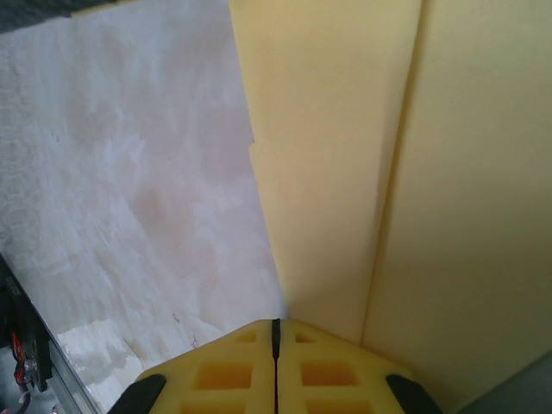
Okay, the surface at (433, 242) versus the surface at (89, 81): which one's closer to the camera?
(1) the surface at (89, 81)
(2) the surface at (433, 242)
-> 2
Okay, the surface at (133, 65) versus the surface at (441, 188): which one's closer to the camera?
(1) the surface at (133, 65)
(2) the surface at (441, 188)
-> 2
Okay, the surface at (485, 372) versus the surface at (197, 262): which one's closer to the camera?
(1) the surface at (485, 372)
(2) the surface at (197, 262)
-> 1
the depth at the surface at (131, 168)?
(1) 0.142 metres
(2) 0.090 metres
-> 1
Between the surface at (433, 242) and the surface at (89, 81), what's the distance?
(1) 0.164 metres
(2) 0.304 metres
-> 1
